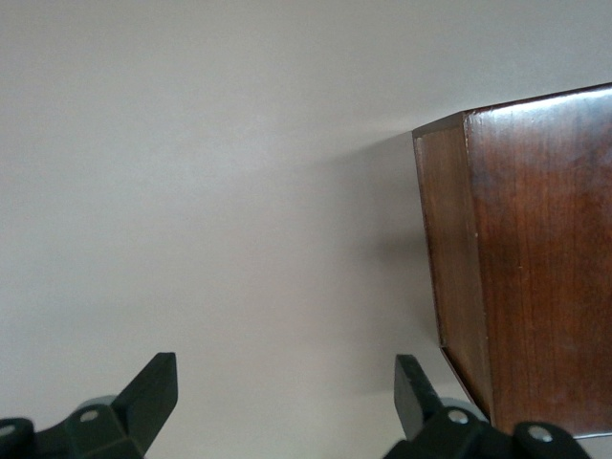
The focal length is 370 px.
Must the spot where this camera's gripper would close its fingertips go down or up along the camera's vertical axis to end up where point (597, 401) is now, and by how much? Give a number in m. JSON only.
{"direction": "down", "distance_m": 0.106}

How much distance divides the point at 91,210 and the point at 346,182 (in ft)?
1.324

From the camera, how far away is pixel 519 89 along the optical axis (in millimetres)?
515

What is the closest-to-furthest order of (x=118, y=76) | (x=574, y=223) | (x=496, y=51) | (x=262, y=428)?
(x=574, y=223), (x=496, y=51), (x=118, y=76), (x=262, y=428)

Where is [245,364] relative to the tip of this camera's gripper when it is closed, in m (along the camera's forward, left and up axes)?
(0.452, 0.096, -0.157)

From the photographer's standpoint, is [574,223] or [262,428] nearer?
[574,223]

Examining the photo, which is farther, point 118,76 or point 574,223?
point 118,76

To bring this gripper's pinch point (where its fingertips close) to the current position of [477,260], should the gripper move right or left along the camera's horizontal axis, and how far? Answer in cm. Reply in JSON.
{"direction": "right", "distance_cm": 17.2}

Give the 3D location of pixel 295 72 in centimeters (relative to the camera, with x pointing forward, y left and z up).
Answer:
(52.8, 1.9, 23.1)

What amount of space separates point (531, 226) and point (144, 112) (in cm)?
52.6

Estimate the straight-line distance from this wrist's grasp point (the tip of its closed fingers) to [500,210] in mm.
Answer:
270

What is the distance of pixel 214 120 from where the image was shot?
0.546 metres

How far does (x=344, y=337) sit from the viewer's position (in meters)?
0.598

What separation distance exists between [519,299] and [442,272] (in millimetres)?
144

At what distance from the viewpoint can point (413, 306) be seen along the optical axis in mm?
582

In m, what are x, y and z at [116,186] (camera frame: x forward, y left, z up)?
(0.573, 0.300, 0.073)

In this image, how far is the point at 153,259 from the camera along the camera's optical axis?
1.942ft

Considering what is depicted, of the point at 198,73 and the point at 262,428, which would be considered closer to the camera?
the point at 198,73

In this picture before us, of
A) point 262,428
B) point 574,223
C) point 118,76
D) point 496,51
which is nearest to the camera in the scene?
point 574,223

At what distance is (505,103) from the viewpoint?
327 millimetres

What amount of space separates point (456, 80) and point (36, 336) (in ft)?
2.579

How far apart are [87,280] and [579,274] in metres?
0.672

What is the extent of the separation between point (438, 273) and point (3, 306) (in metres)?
0.710

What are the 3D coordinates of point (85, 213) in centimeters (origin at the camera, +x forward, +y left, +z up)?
(58.4, 35.4, 3.2)

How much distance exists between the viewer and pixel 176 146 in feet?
1.826

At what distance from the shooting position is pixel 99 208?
1.906 ft

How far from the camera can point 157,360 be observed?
135 mm
